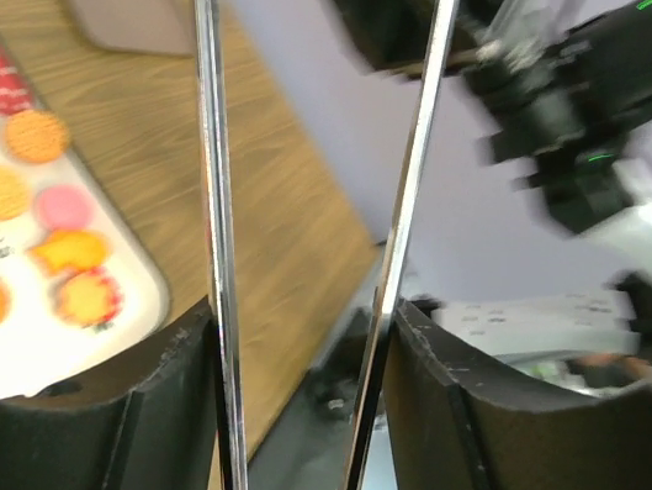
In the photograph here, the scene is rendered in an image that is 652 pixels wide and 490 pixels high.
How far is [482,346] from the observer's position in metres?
0.549

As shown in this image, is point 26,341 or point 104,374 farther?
point 26,341

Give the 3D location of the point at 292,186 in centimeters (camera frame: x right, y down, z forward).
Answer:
(-5.0, -8.7, 72.0)

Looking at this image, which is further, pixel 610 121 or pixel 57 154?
pixel 57 154

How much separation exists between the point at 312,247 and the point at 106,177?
318mm

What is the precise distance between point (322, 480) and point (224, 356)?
488 mm

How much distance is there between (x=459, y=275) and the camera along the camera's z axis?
0.892 metres

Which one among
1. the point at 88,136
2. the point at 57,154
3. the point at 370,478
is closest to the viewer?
the point at 57,154

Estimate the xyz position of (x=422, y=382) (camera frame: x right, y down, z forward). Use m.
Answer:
(0.018, 0.025, 0.090)

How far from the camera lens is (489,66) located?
0.928 ft

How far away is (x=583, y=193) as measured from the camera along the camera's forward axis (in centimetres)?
34.5

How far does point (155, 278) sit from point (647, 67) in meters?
0.409

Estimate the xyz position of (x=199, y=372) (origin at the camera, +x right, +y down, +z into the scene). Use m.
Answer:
(-0.028, 0.028, 0.106)

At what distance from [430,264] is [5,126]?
0.704m

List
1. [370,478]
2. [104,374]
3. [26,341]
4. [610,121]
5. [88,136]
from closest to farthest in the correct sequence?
[104,374] → [610,121] → [26,341] → [88,136] → [370,478]

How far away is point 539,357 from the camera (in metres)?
0.555

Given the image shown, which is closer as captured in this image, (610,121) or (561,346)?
(610,121)

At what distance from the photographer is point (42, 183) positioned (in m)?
0.402

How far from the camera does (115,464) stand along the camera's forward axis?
0.204 ft

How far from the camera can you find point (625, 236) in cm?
39.5

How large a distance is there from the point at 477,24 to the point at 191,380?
0.724ft

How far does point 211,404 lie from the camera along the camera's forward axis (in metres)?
0.118

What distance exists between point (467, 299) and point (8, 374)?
75.5cm
